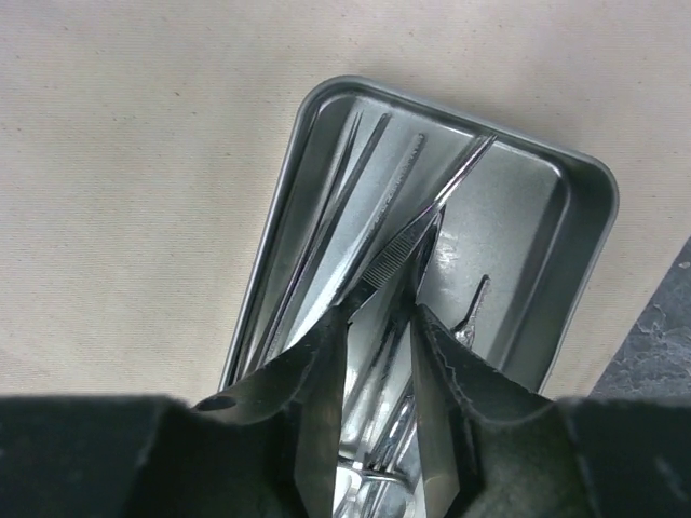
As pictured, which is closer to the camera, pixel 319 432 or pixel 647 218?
pixel 319 432

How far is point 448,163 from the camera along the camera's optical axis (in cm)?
14.4

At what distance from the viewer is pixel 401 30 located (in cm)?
13.4

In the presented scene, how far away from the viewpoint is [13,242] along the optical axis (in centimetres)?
15.2

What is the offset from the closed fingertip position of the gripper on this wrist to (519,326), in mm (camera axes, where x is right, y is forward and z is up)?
(50, 7, -6)

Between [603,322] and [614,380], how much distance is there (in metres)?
0.028

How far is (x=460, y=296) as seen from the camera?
0.154 meters

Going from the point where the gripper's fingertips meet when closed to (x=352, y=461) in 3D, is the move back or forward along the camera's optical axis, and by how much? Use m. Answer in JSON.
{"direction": "forward", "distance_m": 0.020}

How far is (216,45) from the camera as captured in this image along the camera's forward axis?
137 mm

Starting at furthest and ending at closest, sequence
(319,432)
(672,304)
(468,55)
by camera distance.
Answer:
(672,304) > (468,55) > (319,432)

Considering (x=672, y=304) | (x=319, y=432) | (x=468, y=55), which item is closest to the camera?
(x=319, y=432)

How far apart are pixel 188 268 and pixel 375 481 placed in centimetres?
10.1

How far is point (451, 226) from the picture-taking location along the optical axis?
14.8 cm

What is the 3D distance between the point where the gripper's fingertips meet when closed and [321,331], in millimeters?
36

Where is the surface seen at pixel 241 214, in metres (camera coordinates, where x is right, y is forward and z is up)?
(-0.032, 0.148, 0.014)

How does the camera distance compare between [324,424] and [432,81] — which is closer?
[324,424]

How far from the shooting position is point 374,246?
15.1 centimetres

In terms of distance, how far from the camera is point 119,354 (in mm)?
161

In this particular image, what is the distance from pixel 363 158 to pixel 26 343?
12.6cm

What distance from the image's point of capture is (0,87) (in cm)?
14.1

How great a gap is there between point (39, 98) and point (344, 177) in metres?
0.091

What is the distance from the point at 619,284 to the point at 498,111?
71 mm

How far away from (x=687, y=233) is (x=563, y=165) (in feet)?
0.162

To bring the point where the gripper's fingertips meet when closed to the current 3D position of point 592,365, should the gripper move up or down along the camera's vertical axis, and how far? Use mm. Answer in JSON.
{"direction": "down", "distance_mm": 20}

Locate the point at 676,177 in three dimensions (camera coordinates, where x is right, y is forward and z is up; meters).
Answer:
(0.106, 0.141, 0.026)

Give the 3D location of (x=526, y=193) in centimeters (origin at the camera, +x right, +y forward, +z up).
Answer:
(5.8, 14.5, 2.1)

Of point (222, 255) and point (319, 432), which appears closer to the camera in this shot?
point (319, 432)
